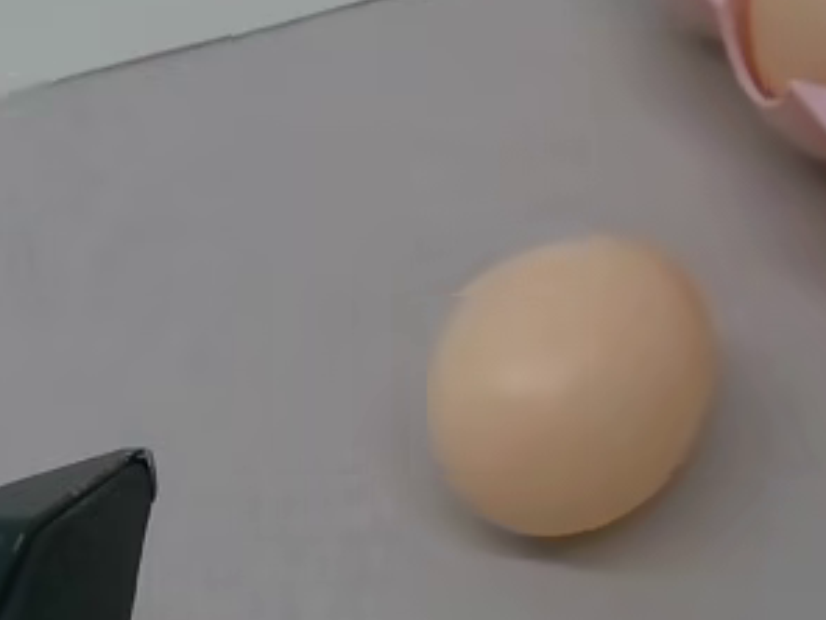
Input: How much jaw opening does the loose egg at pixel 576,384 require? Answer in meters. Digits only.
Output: 0.042
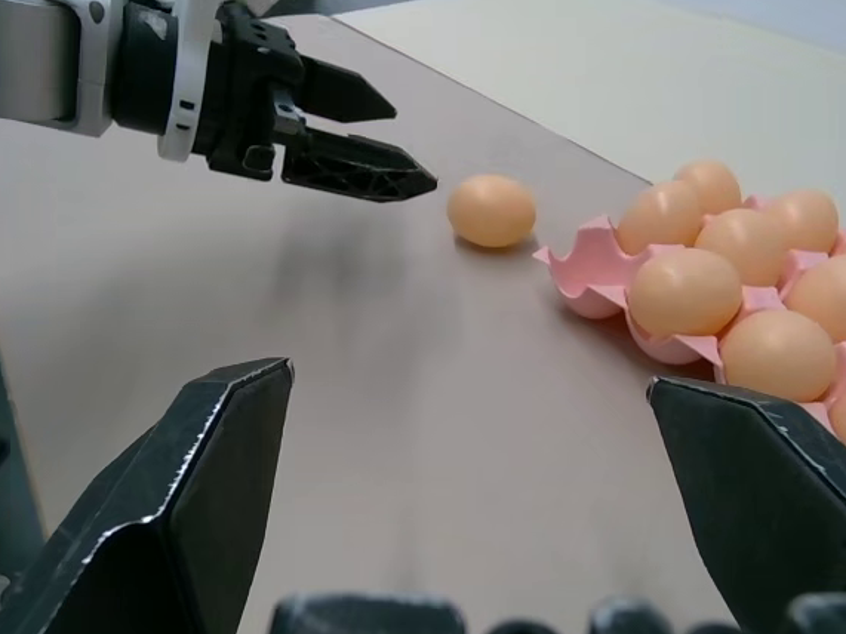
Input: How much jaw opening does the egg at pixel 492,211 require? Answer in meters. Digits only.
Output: 0.049
